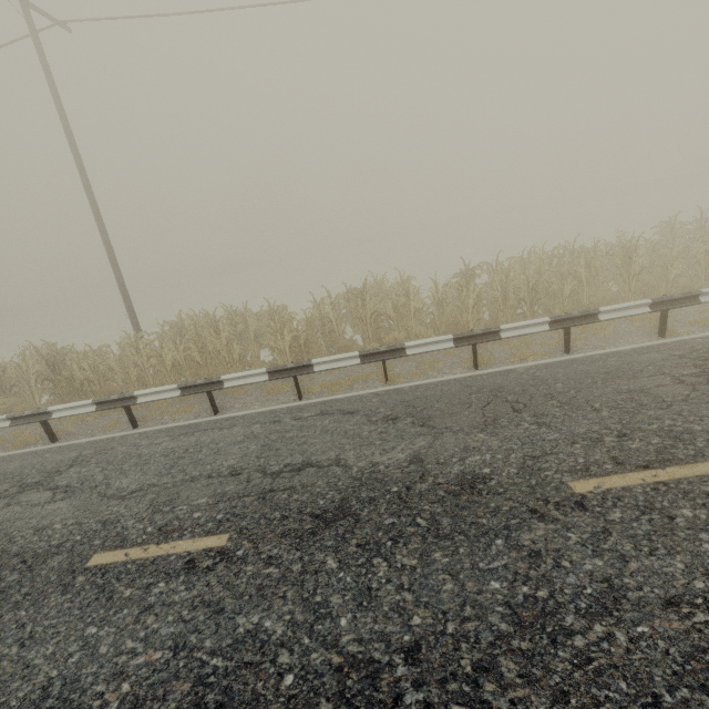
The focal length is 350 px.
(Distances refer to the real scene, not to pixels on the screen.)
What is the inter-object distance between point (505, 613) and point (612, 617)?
2.61 feet

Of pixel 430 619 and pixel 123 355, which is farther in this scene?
pixel 123 355

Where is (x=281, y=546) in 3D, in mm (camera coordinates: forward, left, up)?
(4039, 827, -2190)

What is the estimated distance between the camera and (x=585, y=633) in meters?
2.75

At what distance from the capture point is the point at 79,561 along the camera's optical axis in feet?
14.5

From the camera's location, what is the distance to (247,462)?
5.78 m

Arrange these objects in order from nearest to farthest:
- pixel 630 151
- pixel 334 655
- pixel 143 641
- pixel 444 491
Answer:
1. pixel 334 655
2. pixel 143 641
3. pixel 444 491
4. pixel 630 151

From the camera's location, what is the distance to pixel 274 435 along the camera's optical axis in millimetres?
6477

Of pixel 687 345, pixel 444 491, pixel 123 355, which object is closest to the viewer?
pixel 444 491

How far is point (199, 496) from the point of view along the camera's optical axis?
516 cm

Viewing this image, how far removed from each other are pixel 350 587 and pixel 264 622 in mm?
843

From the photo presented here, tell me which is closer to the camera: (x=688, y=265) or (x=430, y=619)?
(x=430, y=619)

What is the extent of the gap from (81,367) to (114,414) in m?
1.99

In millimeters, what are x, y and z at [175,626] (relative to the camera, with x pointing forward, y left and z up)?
(3404, 1718, -2612)

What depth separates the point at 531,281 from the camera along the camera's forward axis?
424 inches

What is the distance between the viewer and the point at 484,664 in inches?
106

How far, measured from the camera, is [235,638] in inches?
126

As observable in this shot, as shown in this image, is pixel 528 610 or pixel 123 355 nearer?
pixel 528 610

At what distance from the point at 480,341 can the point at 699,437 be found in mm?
3678

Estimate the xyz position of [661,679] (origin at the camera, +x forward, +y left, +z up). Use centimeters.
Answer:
(243, -211, -223)

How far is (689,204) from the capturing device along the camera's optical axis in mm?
32000
